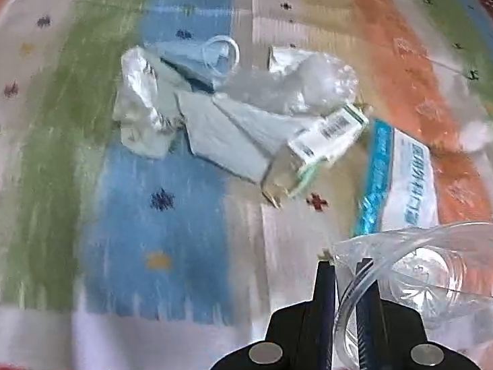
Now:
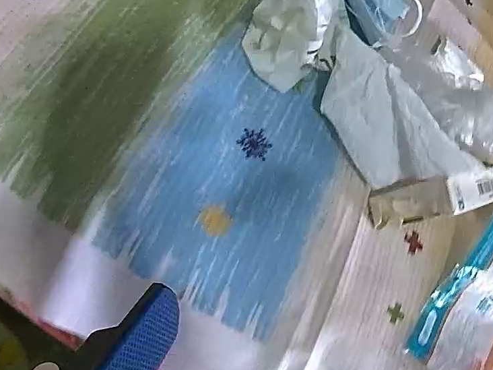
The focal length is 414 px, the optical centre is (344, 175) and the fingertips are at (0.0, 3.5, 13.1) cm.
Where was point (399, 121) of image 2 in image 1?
[240, 127]
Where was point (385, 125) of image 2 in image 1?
[236, 136]
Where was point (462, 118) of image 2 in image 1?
[288, 96]
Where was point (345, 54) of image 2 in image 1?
[184, 109]
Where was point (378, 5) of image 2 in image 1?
[202, 60]
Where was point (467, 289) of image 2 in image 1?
[385, 211]
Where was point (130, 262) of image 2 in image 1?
[115, 311]
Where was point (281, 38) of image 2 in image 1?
[139, 125]
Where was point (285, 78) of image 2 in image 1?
[157, 148]
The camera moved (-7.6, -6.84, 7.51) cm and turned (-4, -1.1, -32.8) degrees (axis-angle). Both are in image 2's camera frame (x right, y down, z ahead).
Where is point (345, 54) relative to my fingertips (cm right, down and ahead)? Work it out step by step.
In image 1: (184, 109)
Lens distortion: too large to triangulate
Depth by eye ≈ 27.2 cm
Right of the camera ≈ 0.0 cm
Down from the camera ≈ -8.2 cm
From the fingertips = (right, down, depth) − fingertips = (0.0, -8.2, 27.2) − (0.0, 3.5, 13.1) = (0.0, -11.7, 14.1) cm
If I closed now, would that point be between the fingertips? no
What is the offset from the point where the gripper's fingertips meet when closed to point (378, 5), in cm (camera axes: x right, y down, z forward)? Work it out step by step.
In image 1: (202, 60)
Lens distortion: too large to triangulate
Depth by eye ≈ 32.4 cm
Right of the camera ≈ 2.8 cm
Down from the camera ≈ -14.2 cm
From the fingertips = (right, down, depth) − fingertips = (2.8, -14.2, 32.4) − (0.0, 3.5, 13.1) = (2.8, -17.7, 19.3) cm
If I closed now, would that point be between the fingertips? no
